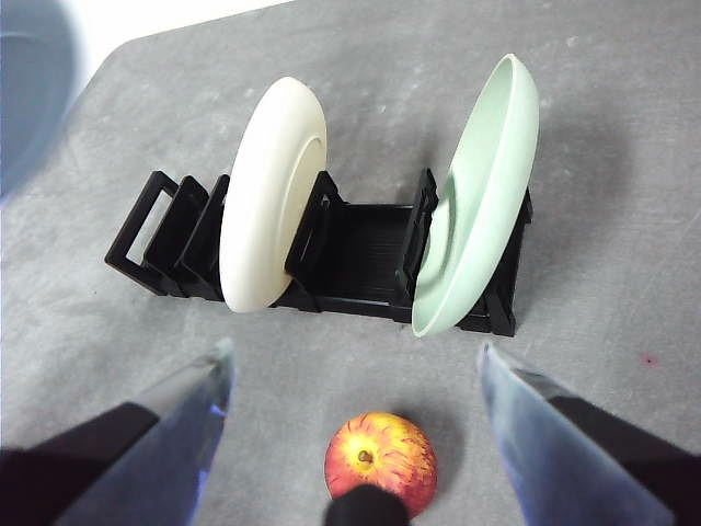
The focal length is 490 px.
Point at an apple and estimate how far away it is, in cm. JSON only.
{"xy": [380, 456], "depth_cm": 31.6}
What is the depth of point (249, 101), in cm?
69.5
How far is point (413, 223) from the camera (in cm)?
40.8
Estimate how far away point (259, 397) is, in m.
0.446
